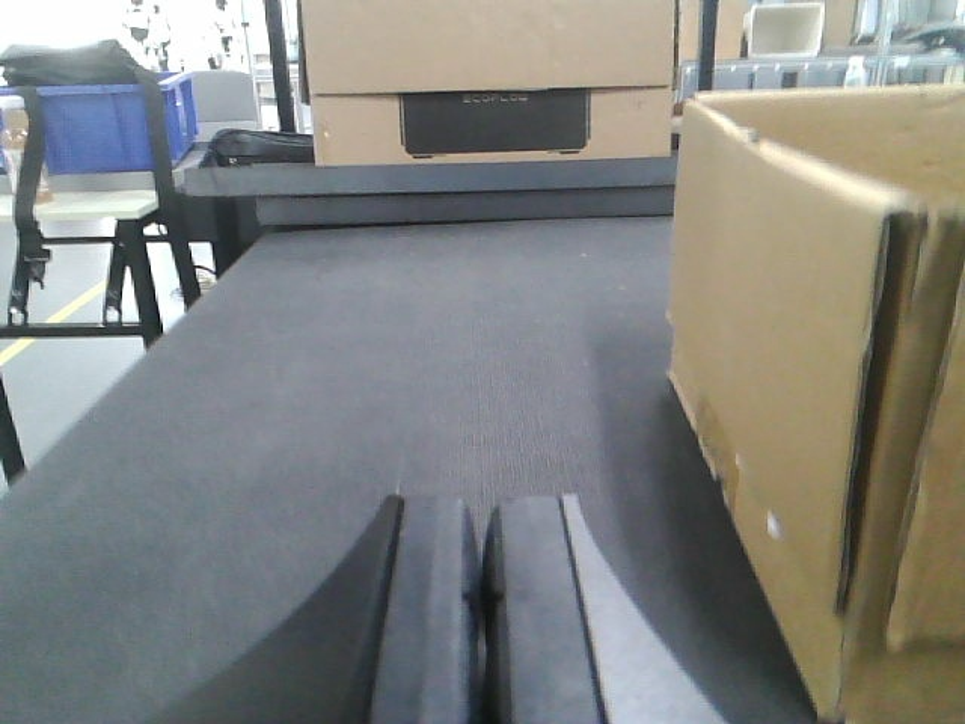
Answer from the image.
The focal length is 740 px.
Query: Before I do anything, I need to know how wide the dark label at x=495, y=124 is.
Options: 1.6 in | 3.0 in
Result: 3.0 in
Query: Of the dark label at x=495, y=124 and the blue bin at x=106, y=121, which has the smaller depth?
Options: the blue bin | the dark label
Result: the dark label
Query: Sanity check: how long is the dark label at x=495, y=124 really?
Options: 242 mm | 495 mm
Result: 242 mm
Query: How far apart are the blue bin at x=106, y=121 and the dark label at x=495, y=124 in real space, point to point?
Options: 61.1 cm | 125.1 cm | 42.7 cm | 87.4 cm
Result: 87.4 cm
